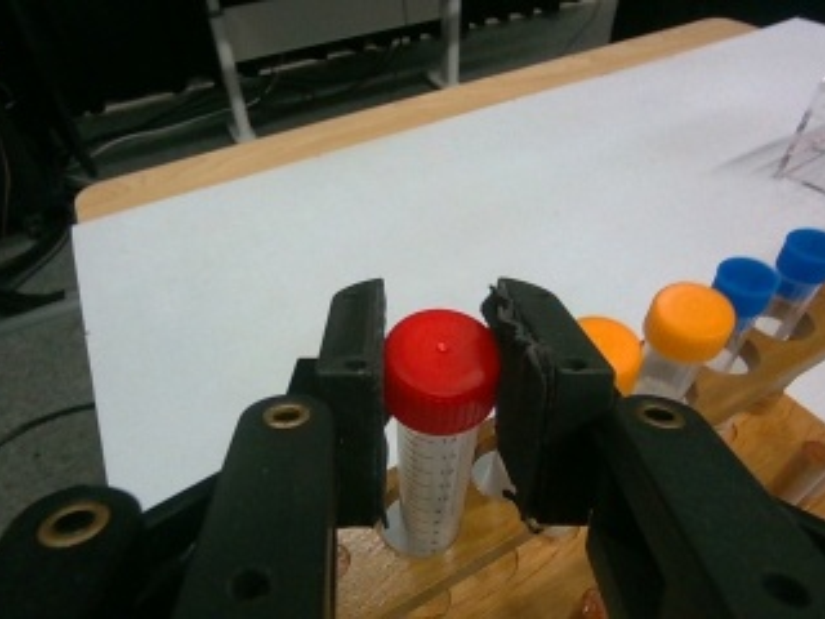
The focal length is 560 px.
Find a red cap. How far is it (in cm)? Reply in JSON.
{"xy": [442, 372], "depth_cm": 9.0}
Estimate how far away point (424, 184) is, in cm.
43.5
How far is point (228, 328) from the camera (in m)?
0.331
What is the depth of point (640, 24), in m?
1.476
